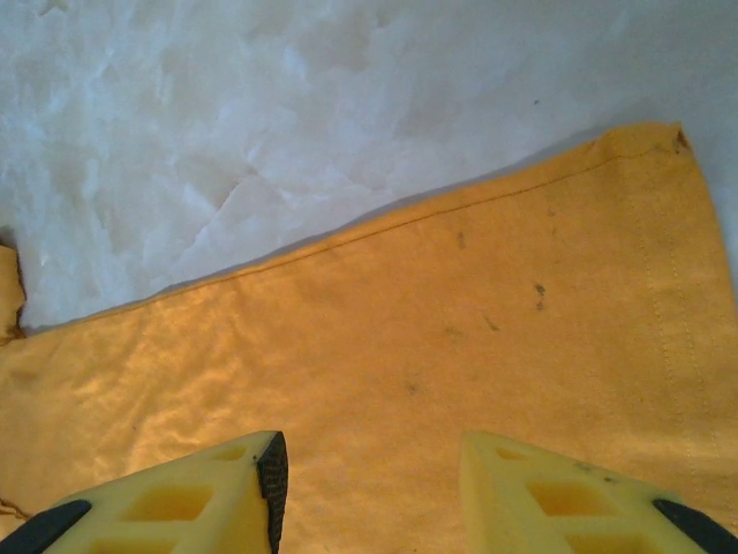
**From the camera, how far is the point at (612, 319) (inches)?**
6.0

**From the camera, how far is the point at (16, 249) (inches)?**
12.6

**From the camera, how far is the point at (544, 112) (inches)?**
6.1

